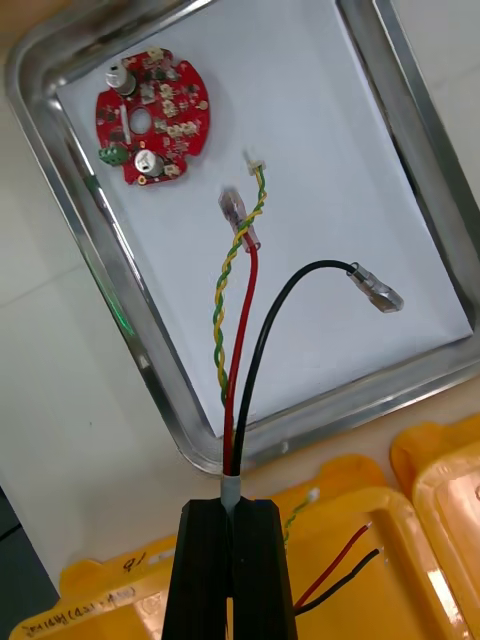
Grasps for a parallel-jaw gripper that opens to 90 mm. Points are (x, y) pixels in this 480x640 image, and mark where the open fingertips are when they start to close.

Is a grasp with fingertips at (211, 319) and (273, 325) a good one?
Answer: No

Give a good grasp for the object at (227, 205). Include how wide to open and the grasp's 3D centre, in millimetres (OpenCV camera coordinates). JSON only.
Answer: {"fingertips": [[209, 256], [273, 260]], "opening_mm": 45, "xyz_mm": [7, -44, 281]}

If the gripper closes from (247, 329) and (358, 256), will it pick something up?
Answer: Yes

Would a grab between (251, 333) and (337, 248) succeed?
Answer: Yes

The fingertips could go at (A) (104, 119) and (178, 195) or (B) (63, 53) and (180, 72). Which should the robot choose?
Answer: A

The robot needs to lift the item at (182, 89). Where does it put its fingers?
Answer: [[102, 74], [220, 96]]

